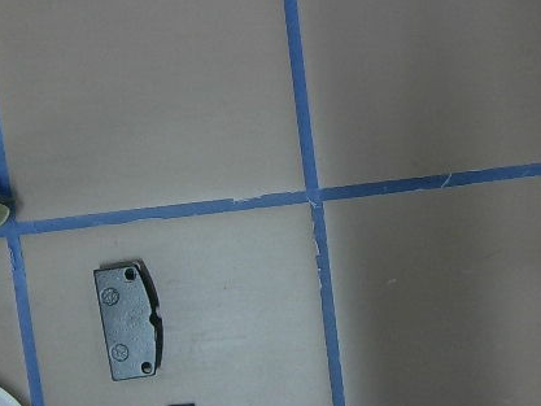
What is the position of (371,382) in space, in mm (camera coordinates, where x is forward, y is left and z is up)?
(474, -80, -143)

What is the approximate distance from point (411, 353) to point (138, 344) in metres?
0.21

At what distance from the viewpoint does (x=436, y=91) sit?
449 mm

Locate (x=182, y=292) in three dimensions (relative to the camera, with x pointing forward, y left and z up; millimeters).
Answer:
(485, 69, -71)

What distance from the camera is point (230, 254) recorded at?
0.48m

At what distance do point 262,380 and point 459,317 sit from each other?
164 millimetres

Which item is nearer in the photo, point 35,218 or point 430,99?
point 430,99

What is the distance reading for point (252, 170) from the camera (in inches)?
18.52

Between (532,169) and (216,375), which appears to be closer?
(532,169)

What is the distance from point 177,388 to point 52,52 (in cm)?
28.0

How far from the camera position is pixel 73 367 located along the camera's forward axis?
501mm

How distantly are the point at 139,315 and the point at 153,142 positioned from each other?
13.6cm

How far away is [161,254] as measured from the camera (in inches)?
19.07

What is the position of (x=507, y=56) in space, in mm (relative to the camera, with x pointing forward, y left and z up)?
(440, -180, 111)

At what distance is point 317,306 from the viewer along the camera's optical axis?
0.47 metres

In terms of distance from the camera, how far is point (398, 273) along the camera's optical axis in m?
0.46

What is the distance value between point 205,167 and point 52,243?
0.445 feet

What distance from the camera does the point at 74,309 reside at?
1.628ft

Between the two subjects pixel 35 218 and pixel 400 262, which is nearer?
pixel 400 262

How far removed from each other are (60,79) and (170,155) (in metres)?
0.10

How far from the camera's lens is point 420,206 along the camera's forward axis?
0.46 m
